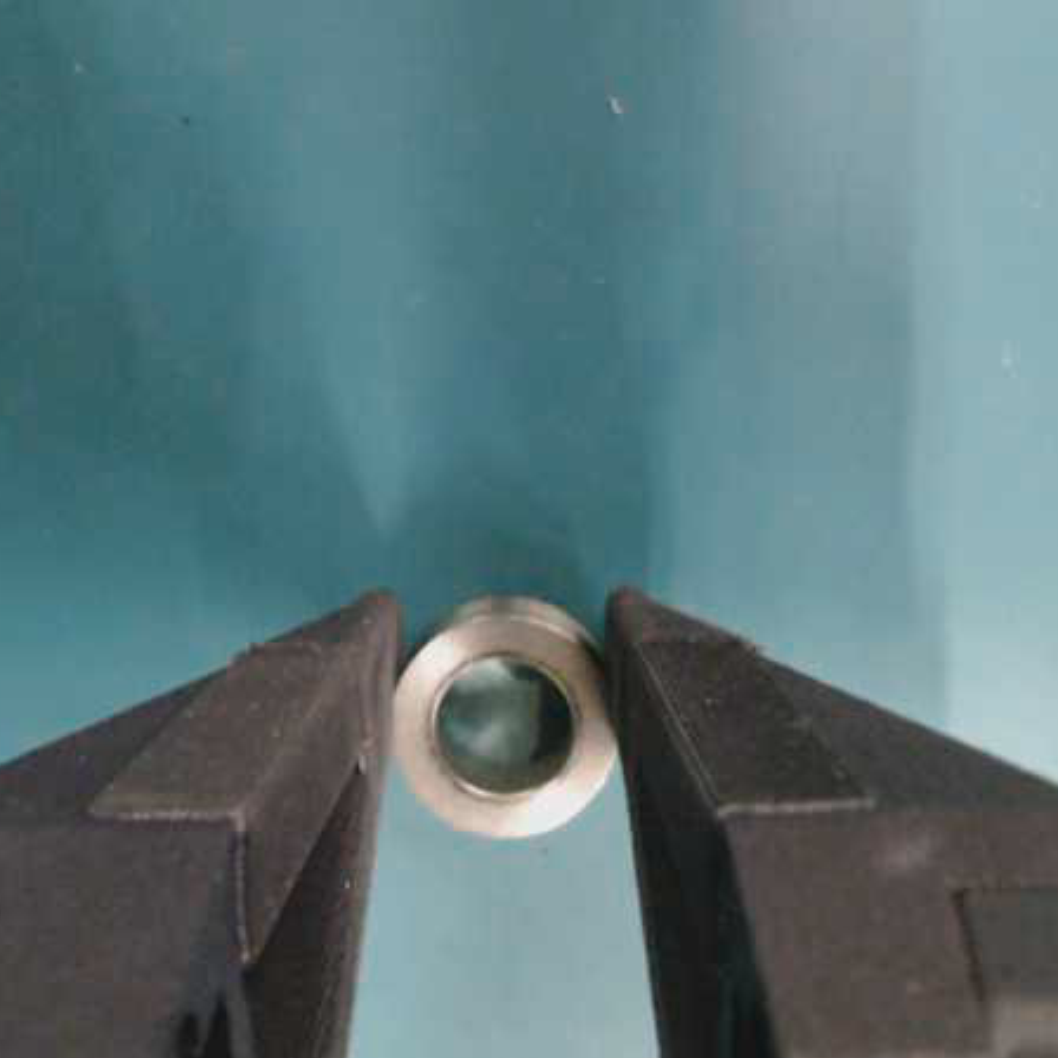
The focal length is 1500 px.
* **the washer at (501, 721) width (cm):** 2
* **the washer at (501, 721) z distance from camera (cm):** 16
